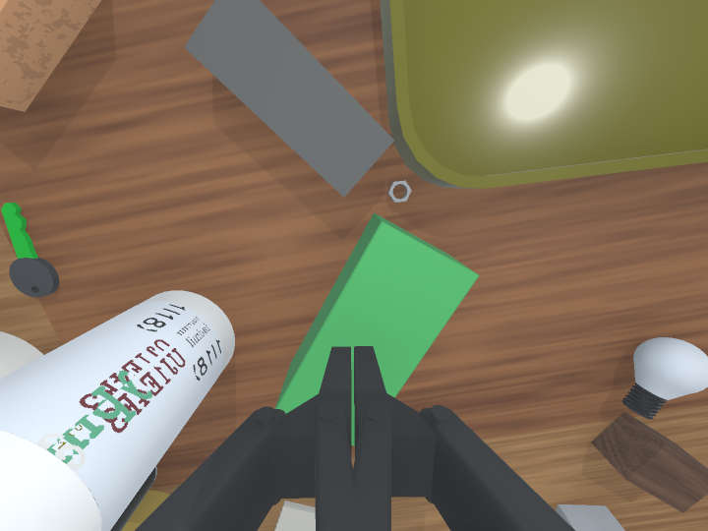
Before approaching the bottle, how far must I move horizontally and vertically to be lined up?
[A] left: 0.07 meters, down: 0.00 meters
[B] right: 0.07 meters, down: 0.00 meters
[A] left: 0.07 meters, down: 0.00 meters
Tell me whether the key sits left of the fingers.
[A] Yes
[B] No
[A] Yes
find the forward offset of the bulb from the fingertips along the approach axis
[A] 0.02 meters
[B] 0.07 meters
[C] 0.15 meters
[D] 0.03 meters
[D] 0.03 meters
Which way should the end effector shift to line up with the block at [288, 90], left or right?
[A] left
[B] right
[A] left
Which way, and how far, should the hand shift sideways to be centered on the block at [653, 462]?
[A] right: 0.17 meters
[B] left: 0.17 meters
[A] right: 0.17 meters
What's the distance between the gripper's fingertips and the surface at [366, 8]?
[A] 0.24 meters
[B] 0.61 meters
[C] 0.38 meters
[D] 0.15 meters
[D] 0.15 meters
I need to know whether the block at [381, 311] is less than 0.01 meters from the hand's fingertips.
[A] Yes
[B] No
[B] No
